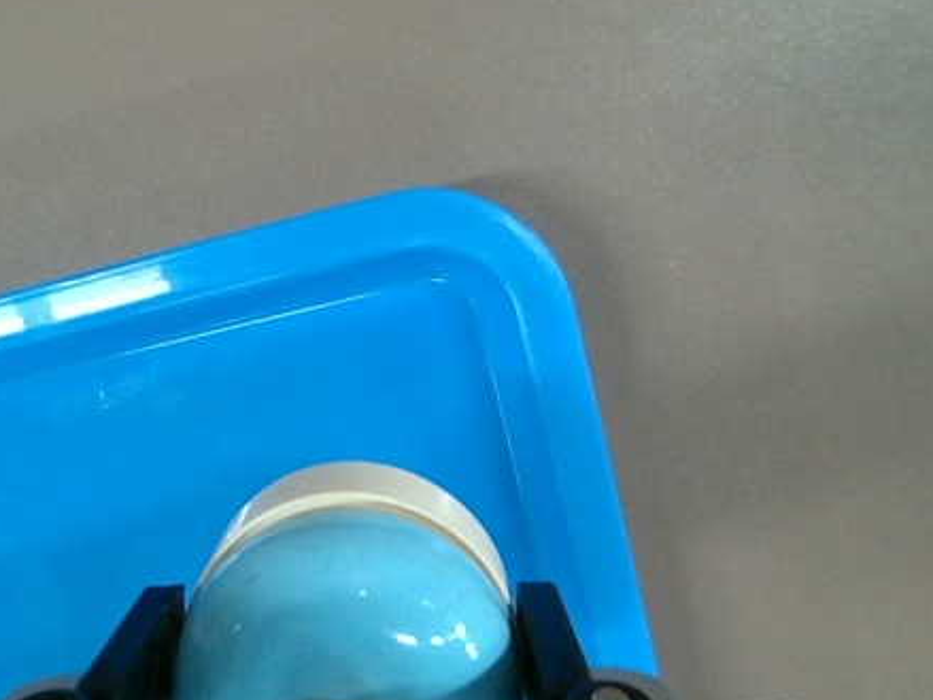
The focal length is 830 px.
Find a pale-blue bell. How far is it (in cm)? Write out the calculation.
Location: (345, 656)
Edges: (179, 643), (515, 643)
Size in the image = 515 − 179 = 336 px
Actual size ≈ 5.5 cm
Depth = focal length × actual size ÷ size in the image = 830 × 5.5 ÷ 336 = 13.6 cm
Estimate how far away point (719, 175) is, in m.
0.221
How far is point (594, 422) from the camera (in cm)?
20.2
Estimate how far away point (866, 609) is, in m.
0.232
